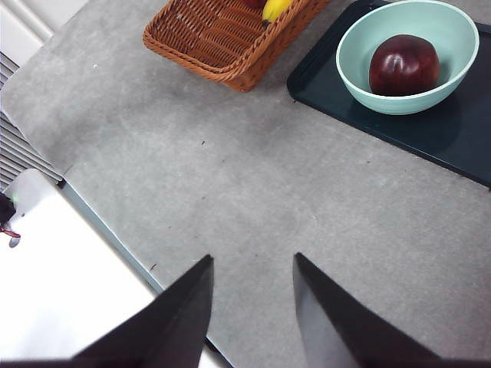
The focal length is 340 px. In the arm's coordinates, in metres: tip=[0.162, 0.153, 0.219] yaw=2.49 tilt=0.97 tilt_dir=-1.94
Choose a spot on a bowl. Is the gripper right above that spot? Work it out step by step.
Bowl: pixel (360, 46)
Going straight down, the gripper lands at: (342, 339)
Error right in the image ≈ 0.061 m
Error up in the image ≈ 0.274 m
Image right, in the arm's axes = (cos(yaw), sin(yaw)) = (cos(2.49), sin(2.49)) = (-0.795, 0.606)
Image up, in the arm's axes = (-sin(yaw), cos(yaw)) = (-0.606, -0.795)
Move = error right × image right + error up × image up = 0.061 × (-0.795, 0.606) + 0.274 × (-0.606, -0.795) = (-0.215, -0.181) m
Target = tip + move = (0.162, 0.153) + (-0.215, -0.181) = (-0.053, -0.028) m
Distance to move = √((-0.215)² + (-0.181)²) = 0.281 m
Lined up (within 0.02 m)? 0.281 ≥ 0.02, so no
